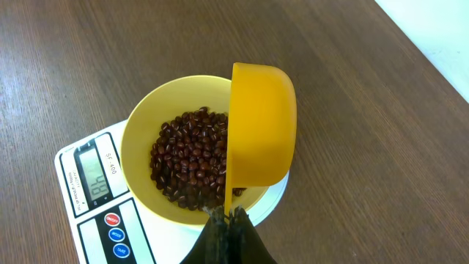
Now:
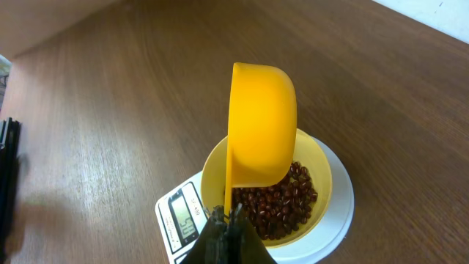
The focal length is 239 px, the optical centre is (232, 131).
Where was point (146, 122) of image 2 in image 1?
[49, 42]
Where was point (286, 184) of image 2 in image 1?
[223, 151]
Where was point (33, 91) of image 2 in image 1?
out of view
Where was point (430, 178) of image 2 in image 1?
[354, 159]
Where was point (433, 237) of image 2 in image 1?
[345, 211]
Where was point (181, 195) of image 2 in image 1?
[93, 147]
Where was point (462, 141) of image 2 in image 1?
[385, 129]
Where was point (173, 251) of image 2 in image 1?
[76, 215]
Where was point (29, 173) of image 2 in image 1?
out of view
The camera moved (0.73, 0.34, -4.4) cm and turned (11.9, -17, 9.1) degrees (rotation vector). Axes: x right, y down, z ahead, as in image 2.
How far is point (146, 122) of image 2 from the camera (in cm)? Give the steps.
Same point in image 1: (49, 42)
Lens distortion: small
Corrected for the turn = (49, 42) rotated by (-11.9, 17, -9.1) degrees = (142, 123)
Shift in x = 142 - 146 = -4 px, too small to triangulate
Depth ~ 42.2 cm
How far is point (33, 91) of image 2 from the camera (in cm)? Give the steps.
Same point in image 1: out of view, so can't triangulate
Depth ~ 59.7 cm
